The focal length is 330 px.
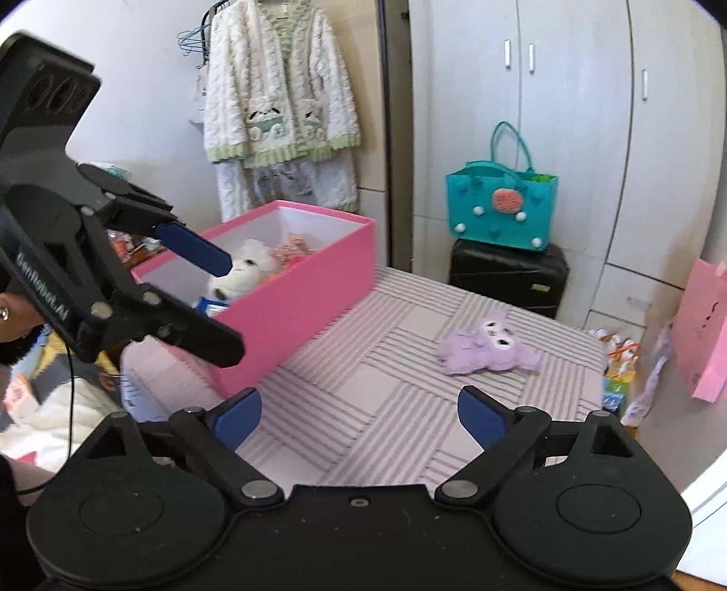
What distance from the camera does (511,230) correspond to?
84.6cm

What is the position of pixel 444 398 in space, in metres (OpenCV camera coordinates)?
(0.091, 0.086, 0.346)

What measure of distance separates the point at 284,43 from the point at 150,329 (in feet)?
3.83

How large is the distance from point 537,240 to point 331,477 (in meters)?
0.83

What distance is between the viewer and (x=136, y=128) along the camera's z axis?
42.25 inches

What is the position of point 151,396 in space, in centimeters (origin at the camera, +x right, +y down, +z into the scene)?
(-25.2, 9.7, 35.1)

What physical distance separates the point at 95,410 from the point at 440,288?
2.671 ft

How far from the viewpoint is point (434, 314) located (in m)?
0.46

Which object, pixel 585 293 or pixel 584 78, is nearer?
pixel 584 78

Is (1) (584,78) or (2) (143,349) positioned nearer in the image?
(2) (143,349)

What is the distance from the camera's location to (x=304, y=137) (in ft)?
3.41

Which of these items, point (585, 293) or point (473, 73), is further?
point (585, 293)

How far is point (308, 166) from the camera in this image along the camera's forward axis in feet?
4.17

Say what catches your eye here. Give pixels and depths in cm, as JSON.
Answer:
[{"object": "pink box", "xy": [296, 309], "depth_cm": 38.5}, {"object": "black suitcase", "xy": [508, 277], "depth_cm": 87.2}, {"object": "purple plush toy", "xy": [489, 348], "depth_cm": 35.8}, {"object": "striped table", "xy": [386, 395], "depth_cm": 35.3}, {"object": "teal bag", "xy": [500, 209], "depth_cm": 80.5}, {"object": "white plush", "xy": [245, 268], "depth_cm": 43.3}]

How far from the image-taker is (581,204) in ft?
2.73

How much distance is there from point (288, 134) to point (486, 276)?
76.3 centimetres

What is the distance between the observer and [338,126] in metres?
1.07

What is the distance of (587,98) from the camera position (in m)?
0.64
